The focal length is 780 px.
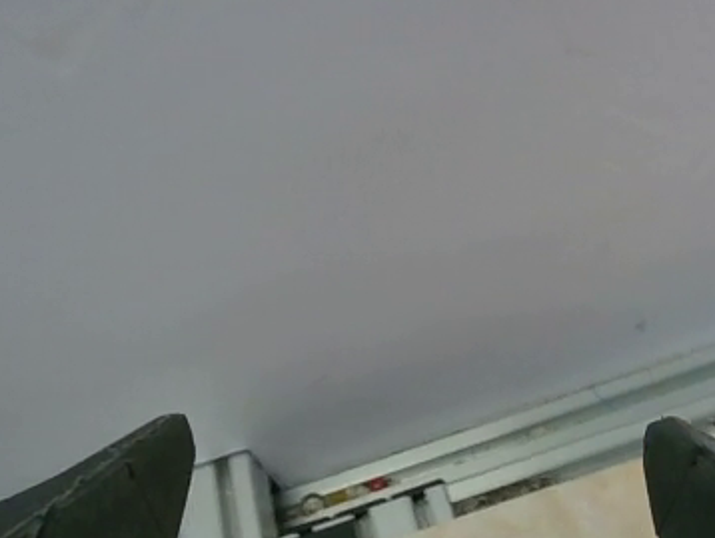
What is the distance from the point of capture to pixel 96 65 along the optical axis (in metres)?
0.230

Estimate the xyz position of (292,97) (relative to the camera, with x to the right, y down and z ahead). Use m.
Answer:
(-0.020, -0.053, 0.251)

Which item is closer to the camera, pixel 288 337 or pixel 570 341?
pixel 288 337

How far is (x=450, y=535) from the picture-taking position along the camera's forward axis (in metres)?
0.347

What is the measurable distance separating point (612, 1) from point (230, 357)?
205mm

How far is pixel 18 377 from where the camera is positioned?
322mm

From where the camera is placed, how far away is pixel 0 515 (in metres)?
0.097

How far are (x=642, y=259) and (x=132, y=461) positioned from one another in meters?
0.285

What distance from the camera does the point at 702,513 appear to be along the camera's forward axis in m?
0.112

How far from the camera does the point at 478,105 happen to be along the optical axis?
0.875 ft

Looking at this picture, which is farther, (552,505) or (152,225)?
(552,505)

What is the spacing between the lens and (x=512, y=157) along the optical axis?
0.946ft

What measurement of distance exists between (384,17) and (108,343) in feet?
0.560

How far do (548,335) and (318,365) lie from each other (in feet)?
0.374

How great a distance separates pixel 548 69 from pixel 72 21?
0.146 metres

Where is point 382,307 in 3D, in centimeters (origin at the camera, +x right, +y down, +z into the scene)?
(1.1, 1.7, 33.8)

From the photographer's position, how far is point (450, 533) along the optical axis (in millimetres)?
347

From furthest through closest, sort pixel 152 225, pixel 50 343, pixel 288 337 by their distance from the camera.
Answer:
pixel 288 337 > pixel 50 343 > pixel 152 225

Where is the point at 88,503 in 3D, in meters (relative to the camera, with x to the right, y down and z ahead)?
(-0.036, 0.031, 0.105)

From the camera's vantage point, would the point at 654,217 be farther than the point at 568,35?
Yes

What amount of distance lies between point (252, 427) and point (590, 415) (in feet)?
0.562

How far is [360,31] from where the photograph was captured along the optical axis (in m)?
0.238

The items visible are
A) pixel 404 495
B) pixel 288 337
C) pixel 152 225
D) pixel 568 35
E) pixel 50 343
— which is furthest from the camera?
pixel 404 495
